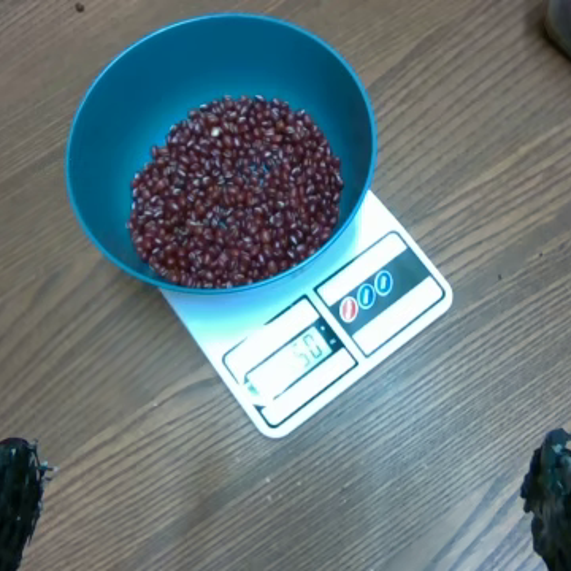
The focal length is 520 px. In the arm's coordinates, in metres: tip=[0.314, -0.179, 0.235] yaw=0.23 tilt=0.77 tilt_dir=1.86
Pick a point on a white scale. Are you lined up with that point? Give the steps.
White scale: at (346, 324)
Spot straight below the gripper: (309, 458)
Error right in the picture ≈ 0.024 m
Error up in the picture ≈ 0.082 m
Picture right, in the arm's axes = (cos(yaw), sin(yaw)) = (cos(0.23), sin(0.23)) = (0.974, 0.228)
Picture up, in the arm's axes = (-sin(yaw), cos(yaw)) = (-0.228, 0.974)
Move = error right * picture right + error up * picture up = 0.024 * (0.974, 0.228) + 0.082 * (-0.228, 0.974) = (0.005, 0.085) m
Target = tip + move = (0.314, -0.179) + (0.005, 0.085) = (0.319, -0.094) m
Length of the move = sqrt(0.005^2 + 0.085^2) = 0.085 m
Lined up (within 0.02 m)? 0.085 >= 0.02, so no
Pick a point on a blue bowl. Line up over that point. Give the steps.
Blue bowl: at (105, 129)
Spot straight below the gripper: (309, 458)
Error right in the picture ≈ -0.118 m
Error up in the picture ≈ 0.184 m
Picture right, in the arm's axes = (cos(yaw), sin(yaw)) = (cos(0.23), sin(0.23)) = (0.974, 0.228)
Picture up, in the arm's axes = (-sin(yaw), cos(yaw)) = (-0.228, 0.974)
Move = error right * picture right + error up * picture up = -0.118 * (0.974, 0.228) + 0.184 * (-0.228, 0.974) = (-0.157, 0.152) m
Target = tip + move = (0.314, -0.179) + (-0.157, 0.152) = (0.157, -0.027) m
Length of the move = sqrt((-0.157)^2 + 0.152^2) = 0.219 m
Lined up already (within 0.02 m)? 0.219 >= 0.02, so no
